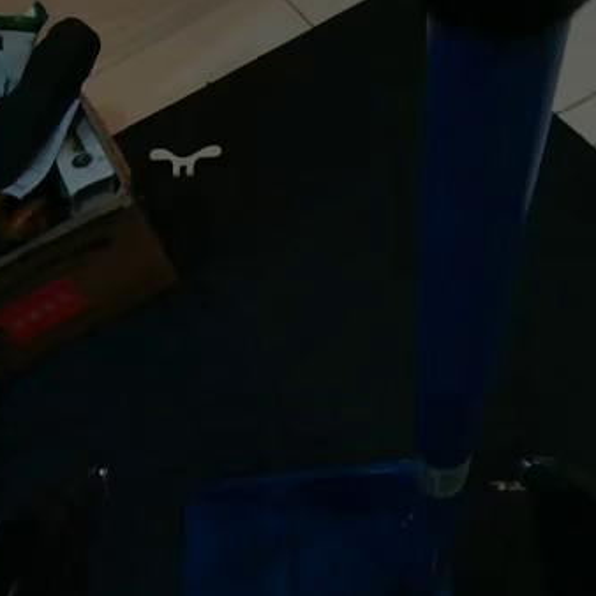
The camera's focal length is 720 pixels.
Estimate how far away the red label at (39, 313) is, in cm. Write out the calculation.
Physical size: about 8.7 cm
Edges: (6, 332), (78, 291)
Size in the image = sqrt((78 - 6)^2 + (332 - 291)^2) = 83 px
Depth = focal length * physical size / size in the image = 720 * 8.7 / 83 = 75.5 cm
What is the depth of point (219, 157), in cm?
93.6
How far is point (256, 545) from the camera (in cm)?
68.5
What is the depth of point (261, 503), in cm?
69.9
